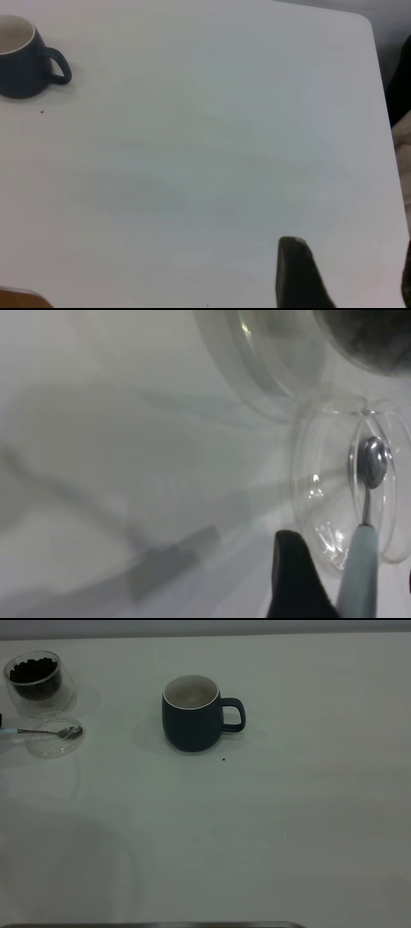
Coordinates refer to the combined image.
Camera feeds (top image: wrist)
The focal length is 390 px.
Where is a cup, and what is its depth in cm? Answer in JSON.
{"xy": [20, 71], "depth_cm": 51.2}
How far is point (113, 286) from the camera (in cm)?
44.8
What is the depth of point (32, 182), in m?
0.50
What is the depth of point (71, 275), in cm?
45.0
